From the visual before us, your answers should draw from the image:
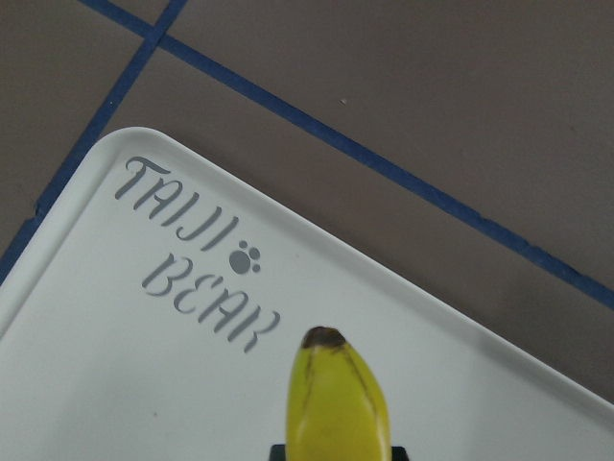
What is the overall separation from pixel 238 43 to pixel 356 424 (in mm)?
246

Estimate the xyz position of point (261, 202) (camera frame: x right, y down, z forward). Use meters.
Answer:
(-0.028, -0.019, 0.271)

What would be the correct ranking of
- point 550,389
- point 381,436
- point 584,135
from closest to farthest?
point 381,436 < point 550,389 < point 584,135

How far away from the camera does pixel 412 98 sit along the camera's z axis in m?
0.283

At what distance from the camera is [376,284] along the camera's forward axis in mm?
266

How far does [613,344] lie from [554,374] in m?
0.044

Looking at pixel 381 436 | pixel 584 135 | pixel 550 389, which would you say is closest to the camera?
pixel 381 436

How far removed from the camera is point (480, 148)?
27.8 centimetres

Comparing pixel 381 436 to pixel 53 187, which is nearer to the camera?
pixel 381 436

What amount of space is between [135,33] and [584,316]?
33.2cm

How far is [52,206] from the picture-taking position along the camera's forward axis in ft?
0.909

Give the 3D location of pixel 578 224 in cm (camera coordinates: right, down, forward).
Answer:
(16.5, -0.5, 27.2)

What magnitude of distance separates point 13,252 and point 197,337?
126 mm

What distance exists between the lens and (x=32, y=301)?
0.878 ft

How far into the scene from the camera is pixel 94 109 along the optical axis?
285 millimetres

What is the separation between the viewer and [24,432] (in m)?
0.258

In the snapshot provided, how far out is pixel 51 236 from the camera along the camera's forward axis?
0.885 ft

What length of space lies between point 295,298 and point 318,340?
124 millimetres

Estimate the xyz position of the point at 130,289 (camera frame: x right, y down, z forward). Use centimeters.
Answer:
(-10.6, 3.4, 26.8)

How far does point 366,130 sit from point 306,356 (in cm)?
17.8

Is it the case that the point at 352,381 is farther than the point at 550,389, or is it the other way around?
the point at 550,389

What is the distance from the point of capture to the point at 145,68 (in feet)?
0.944

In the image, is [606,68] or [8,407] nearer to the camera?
[8,407]
